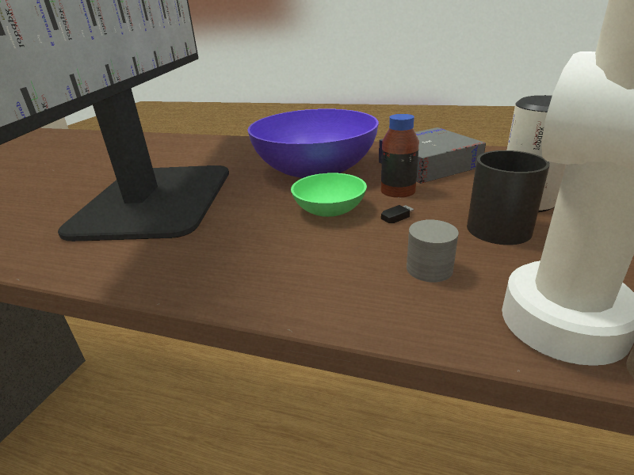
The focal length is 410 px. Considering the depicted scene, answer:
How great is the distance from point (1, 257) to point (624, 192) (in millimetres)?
576

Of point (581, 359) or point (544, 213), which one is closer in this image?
point (581, 359)

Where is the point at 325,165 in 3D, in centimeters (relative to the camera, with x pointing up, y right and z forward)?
(9.8, 1.1, 55.3)

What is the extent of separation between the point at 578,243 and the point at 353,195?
294 mm

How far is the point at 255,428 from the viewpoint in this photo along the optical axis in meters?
1.231

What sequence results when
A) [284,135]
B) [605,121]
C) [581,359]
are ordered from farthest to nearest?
[284,135]
[581,359]
[605,121]

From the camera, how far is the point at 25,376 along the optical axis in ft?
4.237

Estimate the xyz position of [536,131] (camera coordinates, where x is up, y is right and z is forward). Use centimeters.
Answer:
(11.3, 23.5, 43.3)

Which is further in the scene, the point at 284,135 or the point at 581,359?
the point at 284,135

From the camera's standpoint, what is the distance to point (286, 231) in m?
0.471

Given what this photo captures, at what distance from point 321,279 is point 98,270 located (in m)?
0.234

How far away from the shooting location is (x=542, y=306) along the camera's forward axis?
11.20 inches

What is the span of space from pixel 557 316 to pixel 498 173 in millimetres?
163

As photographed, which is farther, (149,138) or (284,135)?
(149,138)

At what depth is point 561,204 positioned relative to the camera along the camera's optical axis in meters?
0.265

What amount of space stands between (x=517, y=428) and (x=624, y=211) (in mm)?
1179

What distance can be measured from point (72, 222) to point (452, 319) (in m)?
0.452

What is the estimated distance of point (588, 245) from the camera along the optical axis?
0.256 metres

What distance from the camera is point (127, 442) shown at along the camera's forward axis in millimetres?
1215

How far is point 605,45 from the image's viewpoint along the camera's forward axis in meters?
0.216

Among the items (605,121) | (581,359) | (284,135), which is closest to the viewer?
(605,121)

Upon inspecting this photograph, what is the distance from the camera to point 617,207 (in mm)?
238

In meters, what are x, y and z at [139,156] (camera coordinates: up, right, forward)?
(0.108, -0.235, 0.536)
